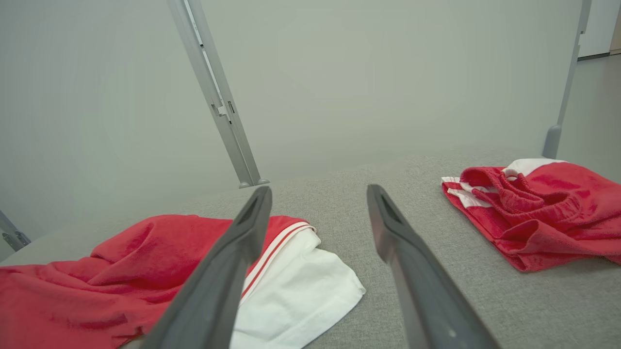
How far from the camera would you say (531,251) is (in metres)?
0.201

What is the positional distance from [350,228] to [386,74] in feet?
1.721

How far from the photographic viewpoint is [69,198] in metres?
0.844

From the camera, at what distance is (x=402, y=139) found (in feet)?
2.424

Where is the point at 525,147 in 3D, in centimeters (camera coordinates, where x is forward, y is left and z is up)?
(74.5, -69.1, 8.5)

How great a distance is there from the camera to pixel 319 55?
0.640 meters

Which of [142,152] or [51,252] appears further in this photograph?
[142,152]

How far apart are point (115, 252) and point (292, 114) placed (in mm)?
547

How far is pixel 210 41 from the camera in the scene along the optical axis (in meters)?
0.628

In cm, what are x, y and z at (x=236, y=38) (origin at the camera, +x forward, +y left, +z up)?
(62.5, 19.4, 35.8)

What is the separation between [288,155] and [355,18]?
42.1 cm

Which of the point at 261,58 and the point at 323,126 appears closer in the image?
the point at 261,58

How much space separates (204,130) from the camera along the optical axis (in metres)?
0.733

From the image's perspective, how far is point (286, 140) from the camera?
745mm

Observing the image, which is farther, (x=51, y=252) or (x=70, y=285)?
(x=51, y=252)

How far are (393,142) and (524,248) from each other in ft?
1.881

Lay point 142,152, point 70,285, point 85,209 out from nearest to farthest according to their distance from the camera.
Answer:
point 70,285
point 142,152
point 85,209

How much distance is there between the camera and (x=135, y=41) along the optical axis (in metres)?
0.627

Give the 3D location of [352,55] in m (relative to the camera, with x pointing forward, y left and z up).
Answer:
(0.639, -0.116, 0.320)

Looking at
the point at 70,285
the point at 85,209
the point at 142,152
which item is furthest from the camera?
the point at 85,209

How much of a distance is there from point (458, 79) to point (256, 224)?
0.775 meters

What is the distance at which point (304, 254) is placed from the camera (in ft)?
0.799

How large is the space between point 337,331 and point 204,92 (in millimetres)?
694
